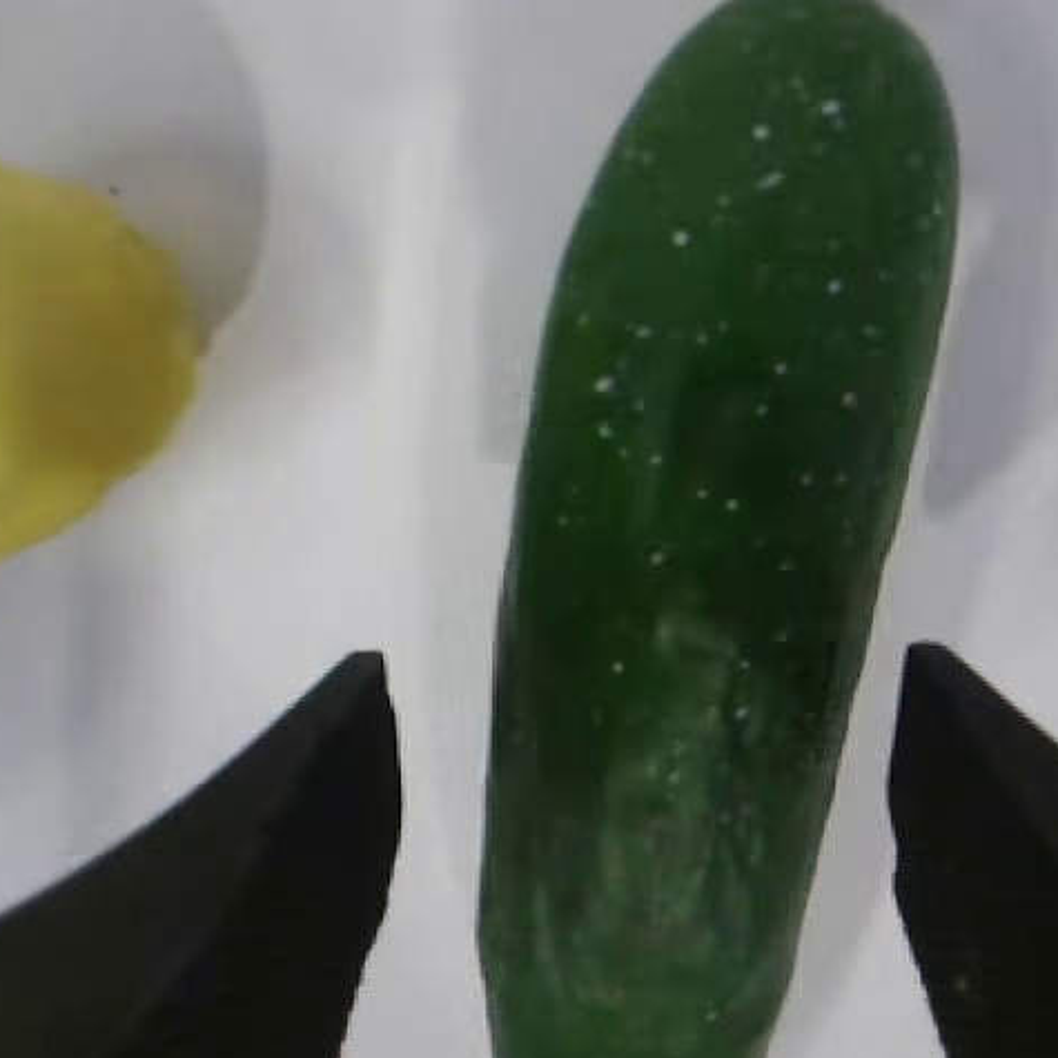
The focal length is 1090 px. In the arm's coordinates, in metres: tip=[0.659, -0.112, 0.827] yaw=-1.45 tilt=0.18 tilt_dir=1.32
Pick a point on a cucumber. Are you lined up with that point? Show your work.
Cucumber: at (711, 557)
Going straight down, the gripper lands at: (638, 724)
Gap right in the picture ≈ 0.007 m
Gap up in the picture ≈ 0.020 m
Picture right, in the arm's axes = (cos(yaw), sin(yaw)) = (cos(-1.45), sin(-1.45)) = (0.121, -0.993)
Picture up, in the arm's axes = (-sin(yaw), cos(yaw)) = (0.993, 0.121)
Move = gap right × picture right + gap up × picture up = 0.007 × (0.121, -0.993) + 0.020 × (0.993, 0.121) = (0.021, -0.005) m
Goal = tip + move = (0.659, -0.112) + (0.021, -0.005) = (0.680, -0.117) m
Length of the move = √(0.021² + (-0.005)²) = 0.022 m
Lined up (within 0.02 m)? 0.022 ≥ 0.02, so no
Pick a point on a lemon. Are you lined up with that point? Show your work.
Lemon: at (30, 366)
Going straight down, the gripper lands at: (638, 724)
Gap right in the picture ≈ -0.066 m
Gap up in the picture ≈ 0.037 m
Picture right, in the arm's axes = (cos(yaw), sin(yaw)) = (cos(-1.45), sin(-1.45)) = (0.121, -0.993)
Picture up, in the arm's axes = (-sin(yaw), cos(yaw)) = (0.993, 0.121)
Move = gap right × picture right + gap up × picture up = -0.066 × (0.121, -0.993) + 0.037 × (0.993, 0.121) = (0.029, 0.070) m
Goal = tip + move = (0.659, -0.112) + (0.029, 0.070) = (0.688, -0.042) m
Length of the move = √(0.029² + 0.070²) = 0.076 m
Lined up (within 0.02 m)? 0.076 ≥ 0.02, so no
